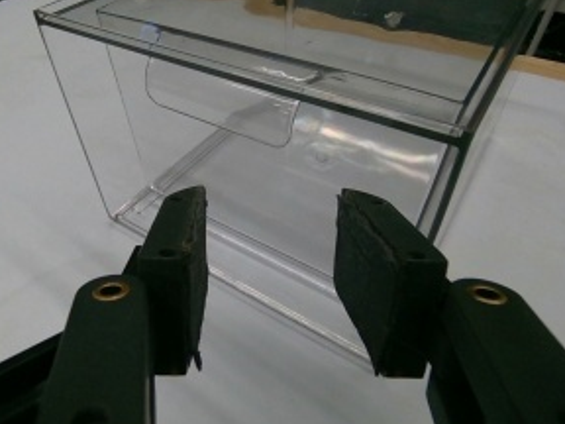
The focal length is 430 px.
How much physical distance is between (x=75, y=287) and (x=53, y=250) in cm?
3.0

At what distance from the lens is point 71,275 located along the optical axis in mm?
202

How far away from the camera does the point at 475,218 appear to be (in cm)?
24.1

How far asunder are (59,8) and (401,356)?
0.529 ft

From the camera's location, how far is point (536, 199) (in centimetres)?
25.4

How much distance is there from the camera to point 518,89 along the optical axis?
0.337 m

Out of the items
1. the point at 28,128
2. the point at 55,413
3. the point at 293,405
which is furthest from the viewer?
the point at 28,128

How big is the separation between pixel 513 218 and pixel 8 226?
0.277 m

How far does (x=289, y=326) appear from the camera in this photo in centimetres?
19.1

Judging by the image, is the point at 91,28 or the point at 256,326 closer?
the point at 91,28

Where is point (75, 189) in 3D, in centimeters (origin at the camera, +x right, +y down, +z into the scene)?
(-12.5, -1.4, 24.6)

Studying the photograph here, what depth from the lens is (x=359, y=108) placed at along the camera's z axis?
0.344ft

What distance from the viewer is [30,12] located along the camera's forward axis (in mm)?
439

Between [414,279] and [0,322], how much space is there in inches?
7.47

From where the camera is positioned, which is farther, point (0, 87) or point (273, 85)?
point (0, 87)

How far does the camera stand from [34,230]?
0.222 meters

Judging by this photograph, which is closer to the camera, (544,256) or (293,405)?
(293,405)

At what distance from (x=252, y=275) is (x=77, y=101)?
11.2cm

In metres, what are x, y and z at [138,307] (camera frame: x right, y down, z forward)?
(-0.023, 0.015, 0.066)

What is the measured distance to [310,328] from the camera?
0.626 ft

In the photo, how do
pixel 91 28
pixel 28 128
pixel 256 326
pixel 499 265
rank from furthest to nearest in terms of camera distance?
pixel 28 128
pixel 499 265
pixel 256 326
pixel 91 28

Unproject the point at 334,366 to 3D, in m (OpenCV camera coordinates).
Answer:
(0.021, 0.064, 0.181)

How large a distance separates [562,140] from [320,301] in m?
0.204
